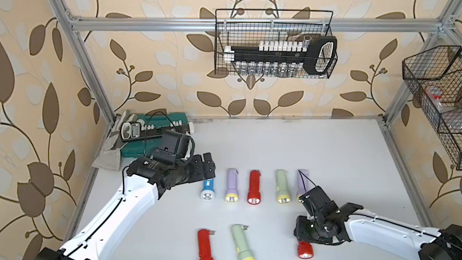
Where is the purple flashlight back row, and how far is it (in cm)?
(231, 196), 96.4 cm
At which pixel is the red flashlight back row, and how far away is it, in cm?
(254, 197), 96.4 cm
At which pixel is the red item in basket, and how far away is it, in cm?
(435, 93), 81.6 cm
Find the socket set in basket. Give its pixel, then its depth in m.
(317, 55), 0.848 m
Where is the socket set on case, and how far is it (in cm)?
(128, 131), 109.9 cm
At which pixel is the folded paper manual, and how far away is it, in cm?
(110, 159), 109.3 cm
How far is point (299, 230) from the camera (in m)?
0.810
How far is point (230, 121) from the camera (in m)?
1.233
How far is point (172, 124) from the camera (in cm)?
111.7
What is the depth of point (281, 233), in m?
0.915
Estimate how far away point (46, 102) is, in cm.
84.9
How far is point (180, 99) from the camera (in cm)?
119.7
